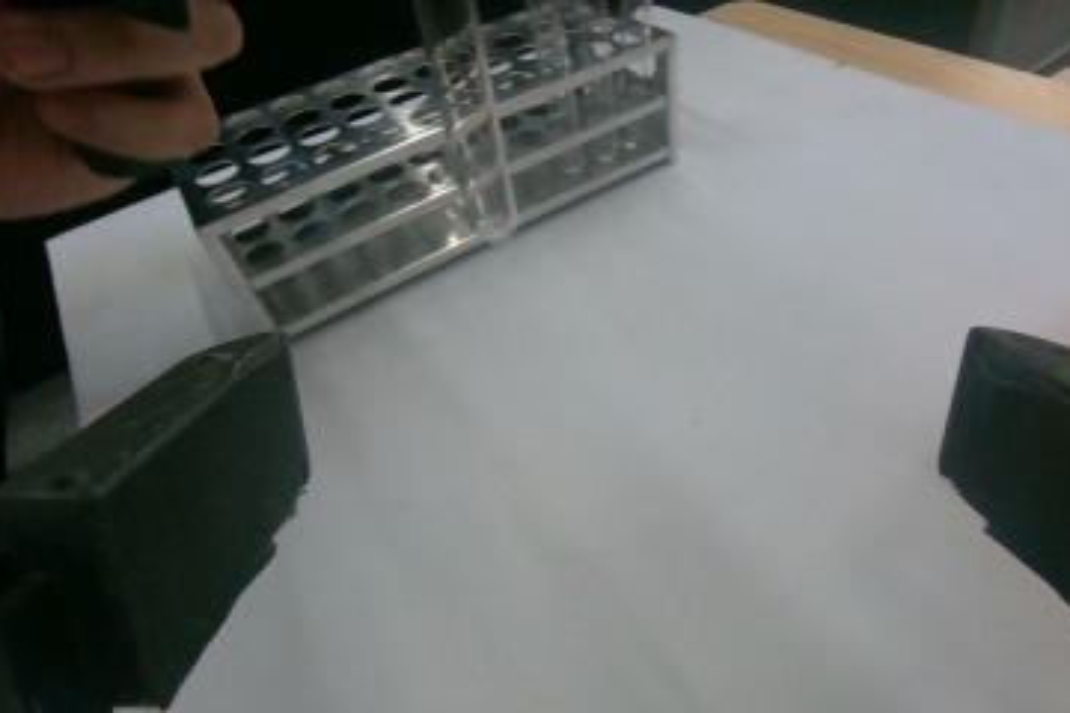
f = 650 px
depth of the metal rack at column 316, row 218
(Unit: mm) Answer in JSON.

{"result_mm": 304}

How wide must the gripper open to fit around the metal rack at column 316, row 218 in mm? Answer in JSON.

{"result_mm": 109}

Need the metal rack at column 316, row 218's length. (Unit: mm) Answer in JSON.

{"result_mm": 239}

